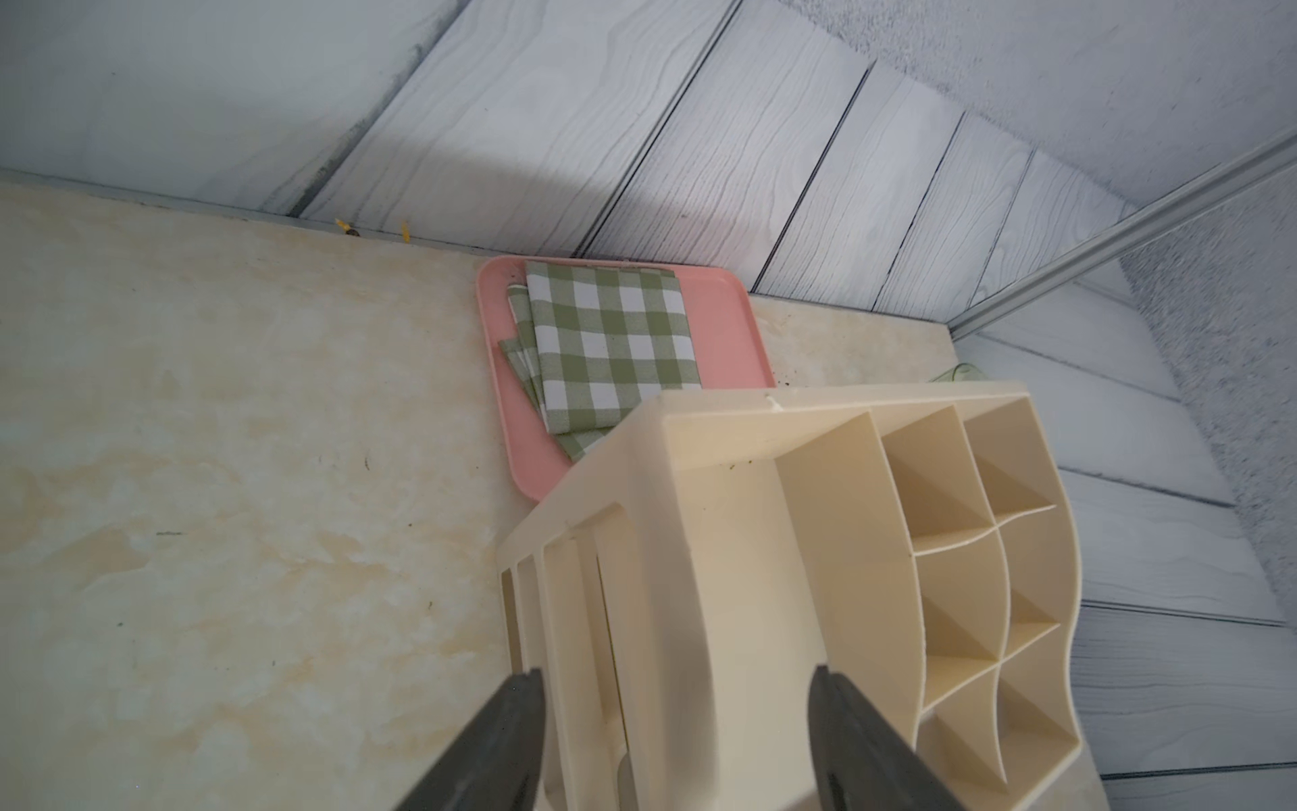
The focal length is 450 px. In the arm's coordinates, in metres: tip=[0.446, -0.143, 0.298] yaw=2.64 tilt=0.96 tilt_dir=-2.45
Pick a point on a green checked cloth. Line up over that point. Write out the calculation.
Green checked cloth: at (615, 345)
Going straight down, the gripper lands at: (646, 681)
Error right in the image ≈ 0.081 m, after correcting for the viewing angle (in raw pixels, the point is left of the landing spot)
Error up in the image ≈ 0.241 m
Image right, in the arm's axes = (cos(yaw), sin(yaw)) = (cos(2.64), sin(2.64)) = (-0.877, 0.481)
Image up, in the arm's axes = (-sin(yaw), cos(yaw)) = (-0.481, -0.877)
Move = error right × image right + error up × image up = 0.081 × (-0.877, 0.481) + 0.241 × (-0.481, -0.877) = (-0.187, -0.172) m
Goal = tip + move = (0.446, -0.143) + (-0.187, -0.172) = (0.259, -0.315) m
Length of the move = √((-0.187)² + (-0.172)²) = 0.254 m
Lined up before the move (within 0.02 m)? 0.254 ≥ 0.02, so no
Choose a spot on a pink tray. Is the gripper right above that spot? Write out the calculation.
Pink tray: at (727, 347)
Going straight down, the gripper lands at: (646, 681)
Error right in the image ≈ 0.221 m
Error up in the image ≈ 0.285 m
Image right, in the arm's axes = (cos(yaw), sin(yaw)) = (cos(2.64), sin(2.64)) = (-0.877, 0.481)
Image up, in the arm's axes = (-sin(yaw), cos(yaw)) = (-0.481, -0.877)
Move = error right × image right + error up × image up = 0.221 × (-0.877, 0.481) + 0.285 × (-0.481, -0.877) = (-0.331, -0.144) m
Goal = tip + move = (0.446, -0.143) + (-0.331, -0.144) = (0.115, -0.287) m
Length of the move = √((-0.331)² + (-0.144)²) = 0.361 m
Lined up (within 0.02 m)? 0.361 ≥ 0.02, so no
